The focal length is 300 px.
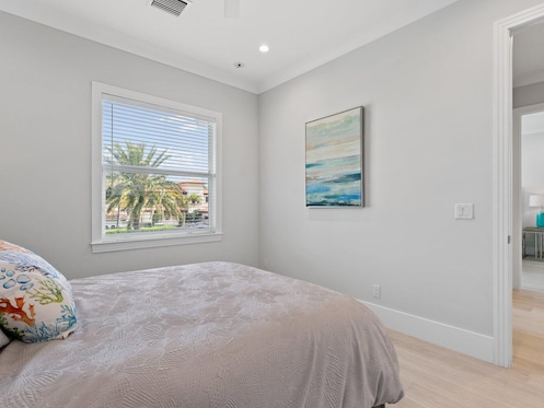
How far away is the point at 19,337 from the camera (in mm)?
1108

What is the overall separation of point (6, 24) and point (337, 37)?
9.32ft

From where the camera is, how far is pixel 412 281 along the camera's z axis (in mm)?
2571

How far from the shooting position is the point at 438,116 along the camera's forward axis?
7.87 feet

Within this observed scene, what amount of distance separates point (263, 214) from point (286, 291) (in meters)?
2.49

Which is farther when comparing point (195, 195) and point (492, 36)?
point (195, 195)

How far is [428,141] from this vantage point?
246 cm

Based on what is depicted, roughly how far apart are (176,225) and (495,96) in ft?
10.5

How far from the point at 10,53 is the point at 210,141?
1.89 metres

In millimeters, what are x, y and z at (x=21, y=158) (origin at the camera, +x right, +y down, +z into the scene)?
(-2046, -375, 2578)

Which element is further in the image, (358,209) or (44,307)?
(358,209)

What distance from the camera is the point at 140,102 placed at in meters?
3.21

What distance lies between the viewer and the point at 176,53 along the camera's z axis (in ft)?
11.0

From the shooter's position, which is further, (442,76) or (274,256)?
(274,256)

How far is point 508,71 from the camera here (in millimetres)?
2021

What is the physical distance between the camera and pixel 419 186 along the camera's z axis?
2.51m

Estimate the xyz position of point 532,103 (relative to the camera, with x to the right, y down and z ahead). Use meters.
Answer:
(3.29, -1.27, 3.68)

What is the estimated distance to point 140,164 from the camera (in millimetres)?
3259

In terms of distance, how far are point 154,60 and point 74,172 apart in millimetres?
1426

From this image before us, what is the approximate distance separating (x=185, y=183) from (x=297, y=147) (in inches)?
54.5

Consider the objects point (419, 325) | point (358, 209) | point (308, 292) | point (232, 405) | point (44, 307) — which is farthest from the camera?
point (358, 209)

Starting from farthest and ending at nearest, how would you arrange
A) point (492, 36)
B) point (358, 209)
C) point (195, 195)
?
point (195, 195)
point (358, 209)
point (492, 36)

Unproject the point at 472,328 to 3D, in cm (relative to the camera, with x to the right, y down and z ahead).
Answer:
(150, 94, 219)
